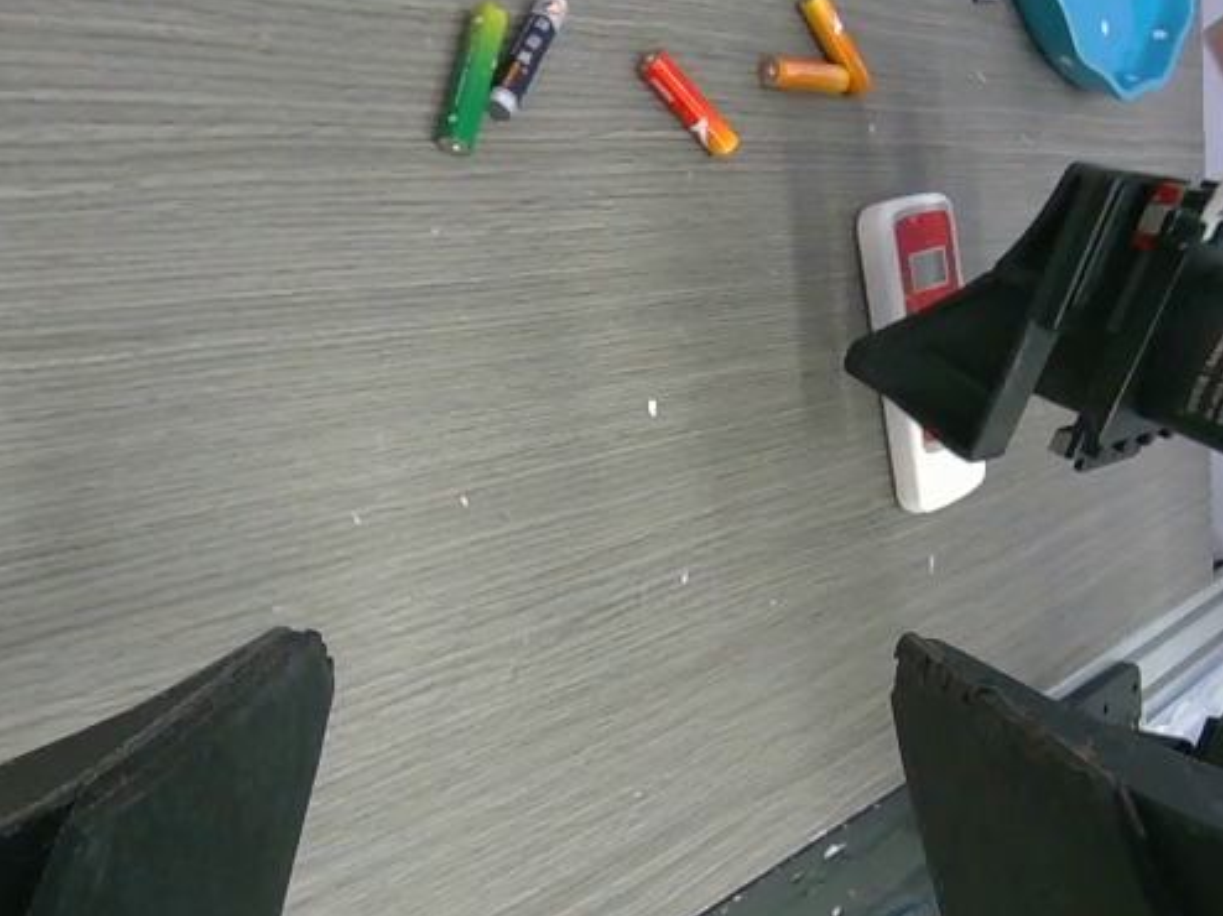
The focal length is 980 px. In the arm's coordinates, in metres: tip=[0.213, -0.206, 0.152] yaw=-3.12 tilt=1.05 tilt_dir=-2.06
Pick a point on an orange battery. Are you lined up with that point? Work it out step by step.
Orange battery: at (659, 70)
Going straight down, the gripper lands at: (273, 593)
Offset right in the image ~ 0.123 m
Offset up in the image ~ 0.166 m
Image right, in the arm's axes = (cos(yaw), sin(yaw)) = (cos(-3.12), sin(-3.12)) = (-1.000, -0.022)
Image up, in the arm's axes = (-sin(yaw), cos(yaw)) = (0.022, -1.000)
Move = offset right * image right + offset up * image up = 0.123 * (-1.000, -0.022) + 0.166 * (0.022, -1.000) = (-0.119, -0.169) m
New position = tip + move = (0.213, -0.206) + (-0.119, -0.169) = (0.094, -0.375) m
Length of the move = sqrt((-0.119)**2 + (-0.169)**2) = 0.207 m
Lined up (within 0.02 m)? 0.207 >= 0.02, so no
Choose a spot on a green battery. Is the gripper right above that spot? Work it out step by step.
Green battery: at (488, 21)
Going straight down, the gripper lands at: (273, 593)
Offset right in the image ~ 0.056 m
Offset up in the image ~ 0.161 m
Image right, in the arm's axes = (cos(yaw), sin(yaw)) = (cos(-3.12), sin(-3.12)) = (-1.000, -0.022)
Image up, in the arm's axes = (-sin(yaw), cos(yaw)) = (0.022, -1.000)
Move = offset right * image right + offset up * image up = 0.056 * (-1.000, -0.022) + 0.161 * (0.022, -1.000) = (-0.052, -0.162) m
New position = tip + move = (0.213, -0.206) + (-0.052, -0.162) = (0.161, -0.368) m
Length of the move = sqrt((-0.052)**2 + (-0.162)**2) = 0.170 m
Lined up (within 0.02 m)? 0.170 >= 0.02, so no
